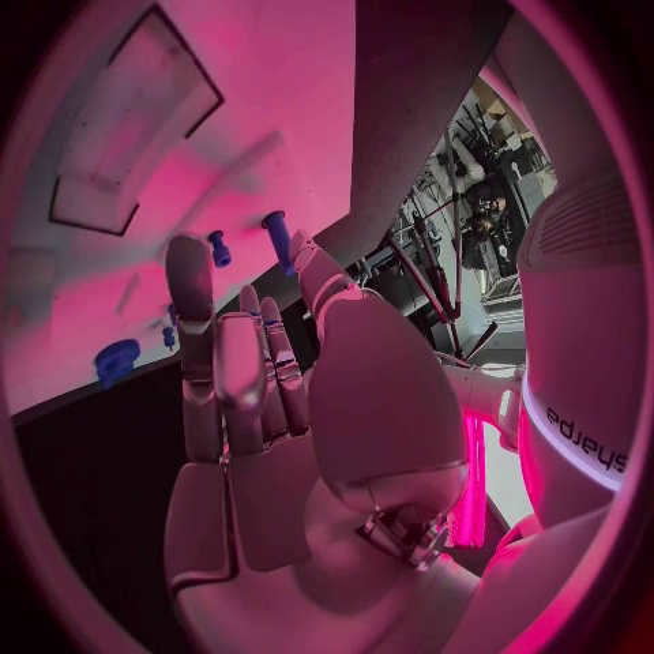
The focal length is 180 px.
Prompt: What's the distance between point x=203, y=187 and point x=220, y=146?
Options: 2 cm | 1 cm | 4 cm | 7 cm
Response: 2 cm

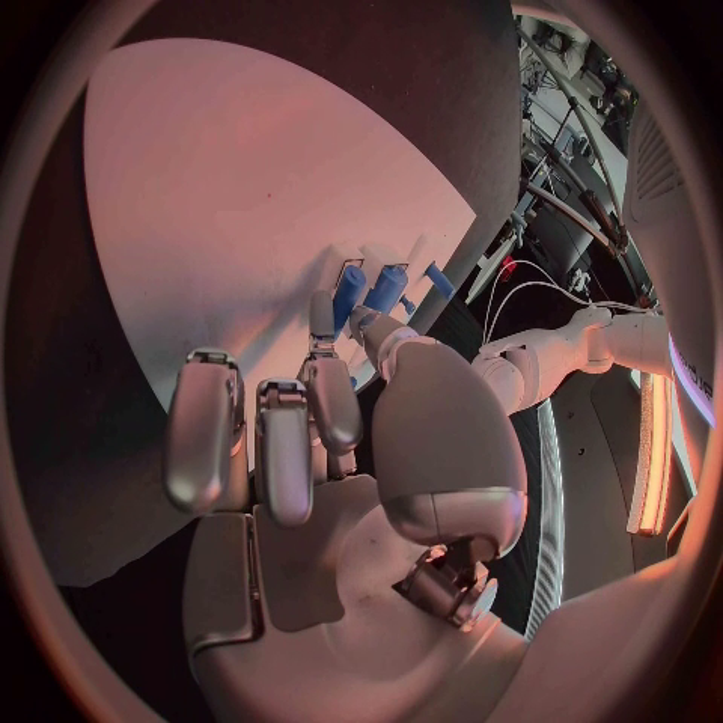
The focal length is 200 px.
Prompt: What's the distance between point x=500, y=213 and point x=282, y=268?
Options: 165 cm | 94 cm | 54 cm | 31 cm
Response: 54 cm

